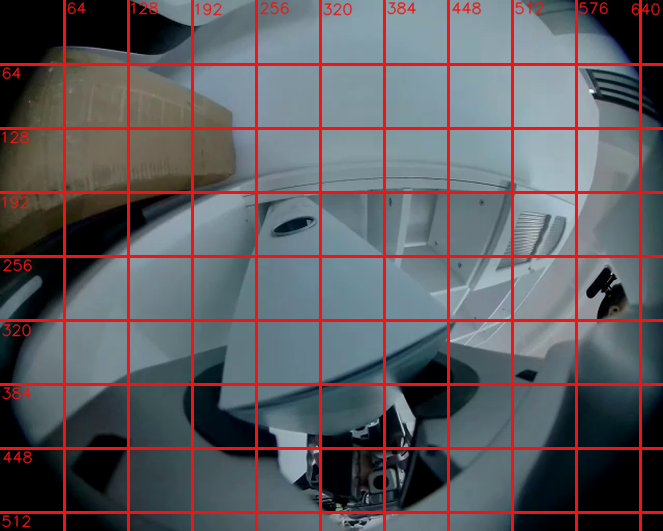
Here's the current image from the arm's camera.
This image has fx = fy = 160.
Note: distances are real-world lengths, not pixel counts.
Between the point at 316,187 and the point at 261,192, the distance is 3.3 inches.
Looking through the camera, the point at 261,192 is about 8.3 inches away.
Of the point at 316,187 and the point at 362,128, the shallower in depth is the point at 316,187.
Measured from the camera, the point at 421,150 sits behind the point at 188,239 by 10.0 inches.
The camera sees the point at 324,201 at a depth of 17.8 inches.
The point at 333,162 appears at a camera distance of 14.7 inches.
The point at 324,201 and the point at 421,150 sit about 12.9 inches from each other.
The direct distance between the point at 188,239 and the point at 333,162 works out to 15.0 inches.
